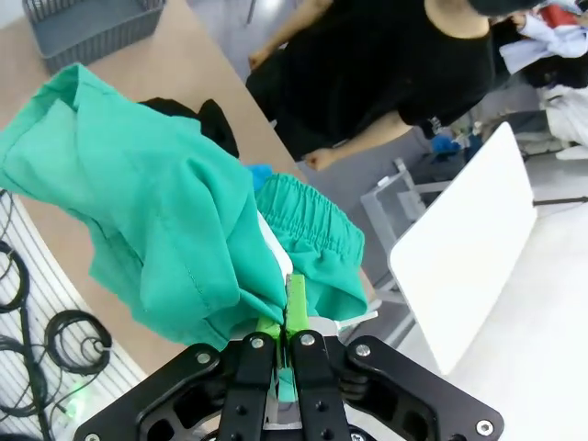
Point (464, 381) is more remote from the camera than the person at pixel (395, 64) by 0.9 m.
Between point (371, 191) and point (102, 400), the one that lies farther from the camera is point (371, 191).
Point (442, 306) lies at roughly 1.0 m from the camera.
The estimated depth of point (422, 152) from the camera is 2.4 m.
